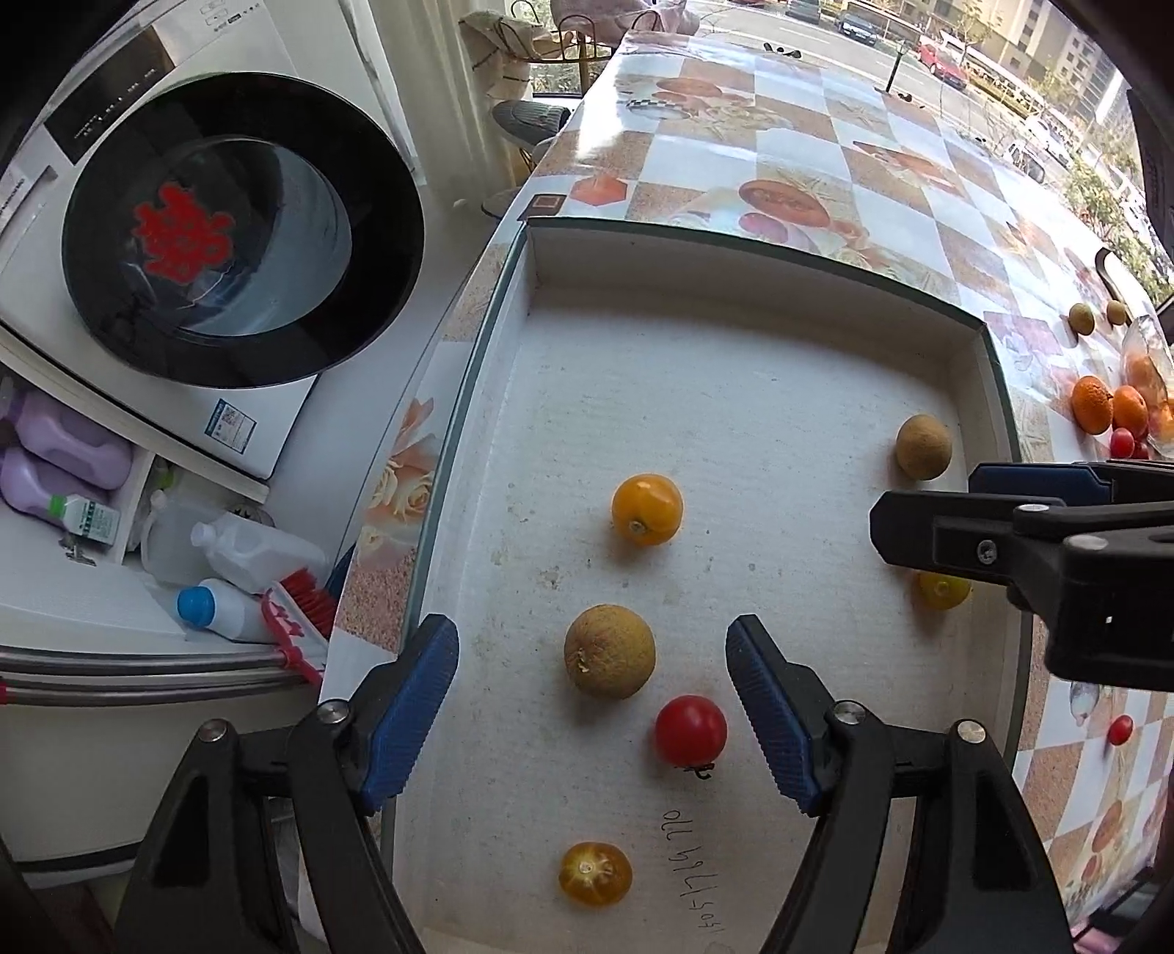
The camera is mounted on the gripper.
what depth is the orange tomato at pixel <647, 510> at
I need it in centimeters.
12.9 cm
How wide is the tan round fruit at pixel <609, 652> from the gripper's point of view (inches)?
1.0 in
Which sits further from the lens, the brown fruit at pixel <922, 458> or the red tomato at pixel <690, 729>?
The brown fruit
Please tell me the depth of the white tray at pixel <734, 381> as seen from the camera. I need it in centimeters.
15.8 cm
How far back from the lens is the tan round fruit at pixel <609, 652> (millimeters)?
117 mm
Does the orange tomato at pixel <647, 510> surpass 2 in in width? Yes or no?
No
